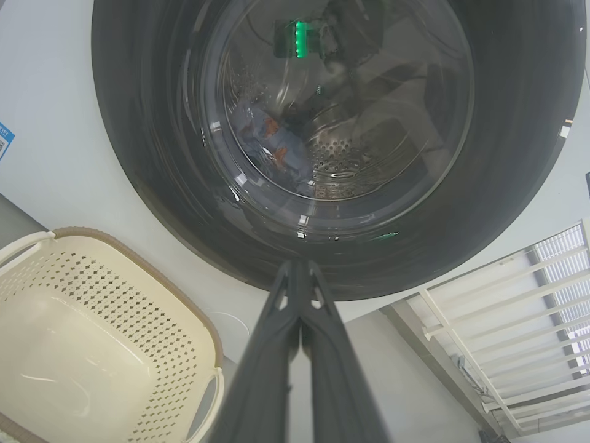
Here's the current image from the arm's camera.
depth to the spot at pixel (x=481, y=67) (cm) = 28.4
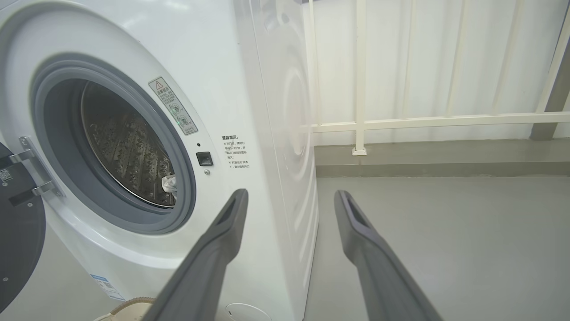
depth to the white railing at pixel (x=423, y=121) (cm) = 105.2
